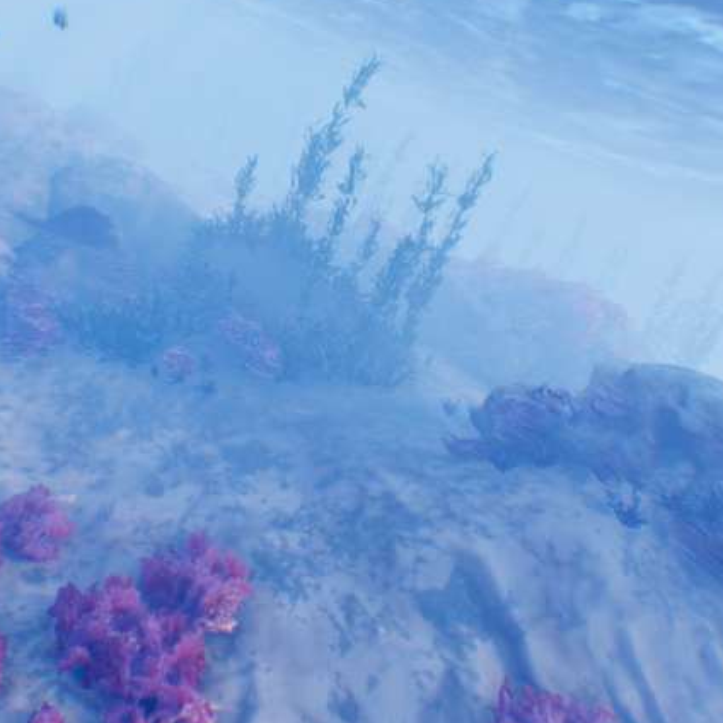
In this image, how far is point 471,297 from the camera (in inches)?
977

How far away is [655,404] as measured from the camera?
38.3 ft

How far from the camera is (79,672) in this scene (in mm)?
6381

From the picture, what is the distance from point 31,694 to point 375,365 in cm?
1334

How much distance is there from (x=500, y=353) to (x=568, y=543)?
43.3ft

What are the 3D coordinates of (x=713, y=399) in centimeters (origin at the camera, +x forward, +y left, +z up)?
(1119, -663, -64)

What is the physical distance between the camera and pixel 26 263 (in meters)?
14.1

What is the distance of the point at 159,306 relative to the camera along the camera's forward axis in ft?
52.8

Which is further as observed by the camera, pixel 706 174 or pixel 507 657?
pixel 706 174

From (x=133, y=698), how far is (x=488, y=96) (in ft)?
125

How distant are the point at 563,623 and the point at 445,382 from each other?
37.3ft

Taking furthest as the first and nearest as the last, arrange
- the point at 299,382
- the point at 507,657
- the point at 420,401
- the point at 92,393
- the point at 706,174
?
the point at 706,174 > the point at 420,401 > the point at 299,382 > the point at 92,393 > the point at 507,657

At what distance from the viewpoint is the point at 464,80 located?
33.9 m

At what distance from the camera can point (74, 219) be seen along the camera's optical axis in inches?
577

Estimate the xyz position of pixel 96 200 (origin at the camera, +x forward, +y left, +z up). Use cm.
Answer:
(1699, 887, 540)

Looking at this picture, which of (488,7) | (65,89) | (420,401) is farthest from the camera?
(65,89)

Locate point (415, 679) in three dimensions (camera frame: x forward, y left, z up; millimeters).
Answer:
(7643, -640, -4047)

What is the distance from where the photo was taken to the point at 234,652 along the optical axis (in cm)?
756

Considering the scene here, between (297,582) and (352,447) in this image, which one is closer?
(297,582)

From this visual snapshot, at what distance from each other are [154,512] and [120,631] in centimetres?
367

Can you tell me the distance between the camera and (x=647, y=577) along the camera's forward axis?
9.45m

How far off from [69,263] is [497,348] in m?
15.9

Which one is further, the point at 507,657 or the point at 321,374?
the point at 321,374
